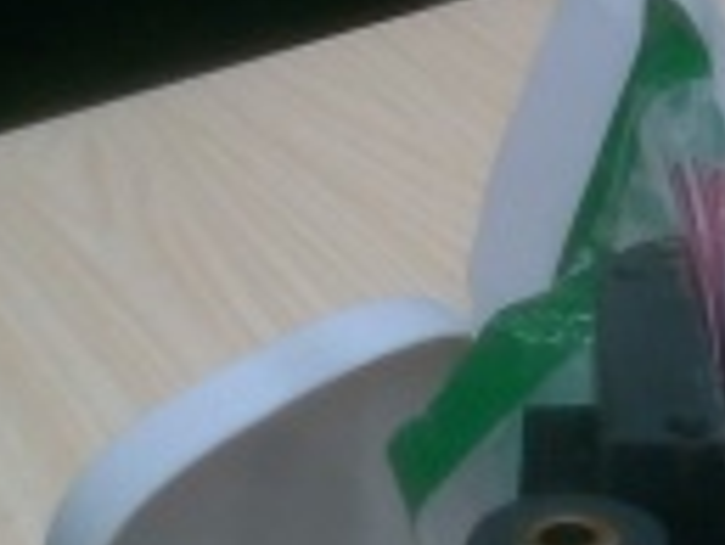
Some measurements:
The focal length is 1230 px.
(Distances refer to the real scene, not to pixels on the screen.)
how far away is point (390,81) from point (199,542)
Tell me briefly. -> Straight-line distance, point (199,542) to point (390,81): 0.409 meters.
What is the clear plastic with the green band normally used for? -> It looks like packaging, which is normally used to hold and protect items.
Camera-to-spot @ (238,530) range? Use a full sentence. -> The camera is separated from the spot @ (238,530) by 0.169 meters.
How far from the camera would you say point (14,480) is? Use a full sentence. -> In camera coordinates, point (14,480) has a depth of 0.389 meters.
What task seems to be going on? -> Unclear, perhaps picking or packing items
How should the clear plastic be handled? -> Pinch it gently, without tearing it
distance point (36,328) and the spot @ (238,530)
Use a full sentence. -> The real-world distance between point (36,328) and the spot @ (238,530) is approximately 0.286 meters.
